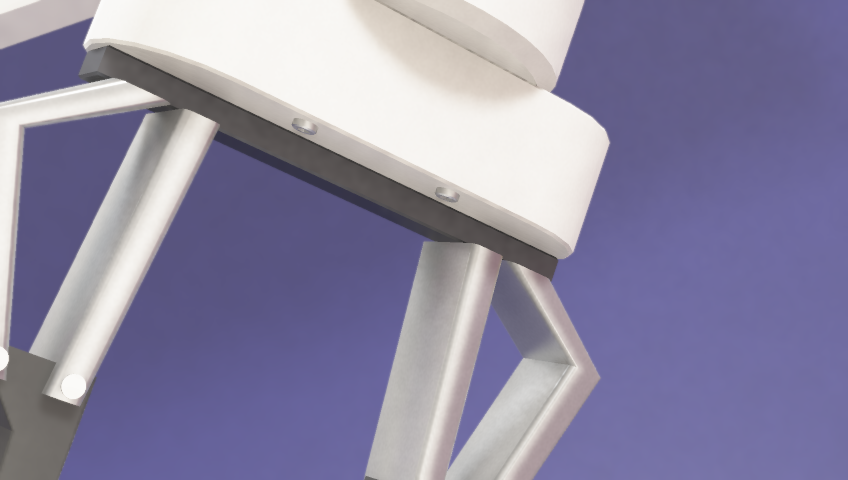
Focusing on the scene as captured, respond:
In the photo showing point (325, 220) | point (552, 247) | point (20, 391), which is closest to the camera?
point (20, 391)

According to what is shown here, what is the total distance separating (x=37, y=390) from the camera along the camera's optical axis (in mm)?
278

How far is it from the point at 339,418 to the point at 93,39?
1.169m

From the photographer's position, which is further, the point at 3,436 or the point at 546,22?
the point at 546,22

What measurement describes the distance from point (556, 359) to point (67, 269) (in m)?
1.234

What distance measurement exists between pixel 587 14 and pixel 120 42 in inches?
55.34

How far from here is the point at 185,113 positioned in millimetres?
289

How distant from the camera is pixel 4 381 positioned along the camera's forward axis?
275mm

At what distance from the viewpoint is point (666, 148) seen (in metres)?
1.576

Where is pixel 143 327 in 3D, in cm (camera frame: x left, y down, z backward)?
(26.8, 8.4, -148.5)

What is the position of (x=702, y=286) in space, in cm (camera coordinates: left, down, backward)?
(-27.0, 4.5, -150.3)

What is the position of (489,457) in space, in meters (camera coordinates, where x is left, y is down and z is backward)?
(-0.014, 0.047, -0.334)

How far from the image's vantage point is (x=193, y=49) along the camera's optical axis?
27.9cm

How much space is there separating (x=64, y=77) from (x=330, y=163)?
1.366m

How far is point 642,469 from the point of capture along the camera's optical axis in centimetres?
141.7

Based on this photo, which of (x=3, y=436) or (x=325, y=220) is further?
(x=325, y=220)

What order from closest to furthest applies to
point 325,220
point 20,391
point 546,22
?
point 20,391, point 546,22, point 325,220

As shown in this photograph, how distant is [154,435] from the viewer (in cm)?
143.3

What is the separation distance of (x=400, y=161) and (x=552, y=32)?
0.131 feet

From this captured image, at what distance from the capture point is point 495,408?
1.133 feet

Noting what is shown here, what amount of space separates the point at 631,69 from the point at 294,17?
1.364m

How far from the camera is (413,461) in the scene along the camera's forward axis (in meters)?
0.318
